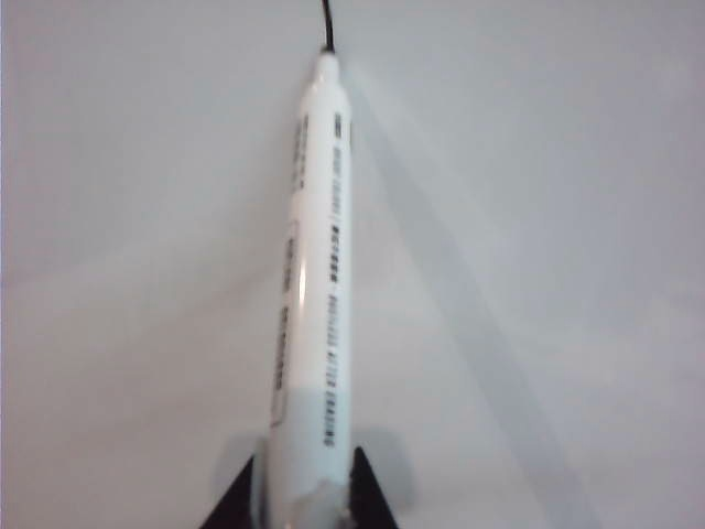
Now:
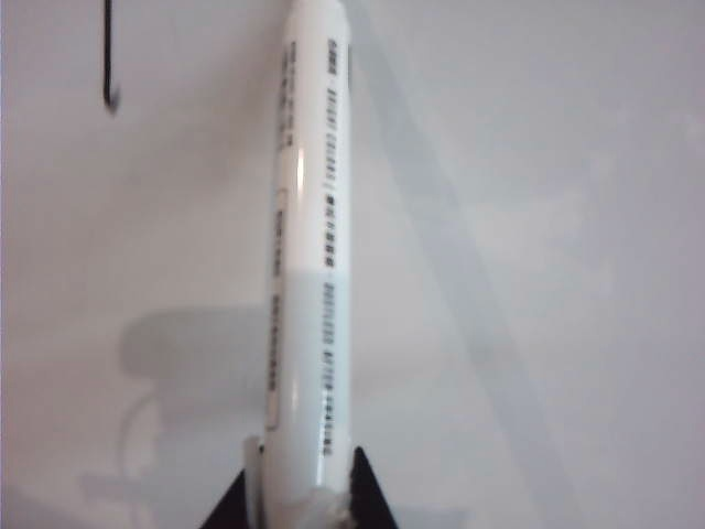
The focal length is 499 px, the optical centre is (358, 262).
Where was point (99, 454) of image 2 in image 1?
out of view
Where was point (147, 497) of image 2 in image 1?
out of view
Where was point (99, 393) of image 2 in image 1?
out of view
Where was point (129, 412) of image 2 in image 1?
out of view
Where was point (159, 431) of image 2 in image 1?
out of view
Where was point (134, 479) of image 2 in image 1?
out of view
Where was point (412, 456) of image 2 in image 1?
out of view
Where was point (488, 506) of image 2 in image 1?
out of view
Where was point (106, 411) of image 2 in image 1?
out of view
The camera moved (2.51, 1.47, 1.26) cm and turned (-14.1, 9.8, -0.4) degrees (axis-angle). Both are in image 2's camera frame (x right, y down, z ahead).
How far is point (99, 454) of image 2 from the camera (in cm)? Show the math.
Same point in image 1: out of view, so can't triangulate
Estimated depth ≈ 27.1 cm
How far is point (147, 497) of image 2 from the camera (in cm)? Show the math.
Same point in image 1: out of view, so can't triangulate
Estimated depth ≈ 28.1 cm
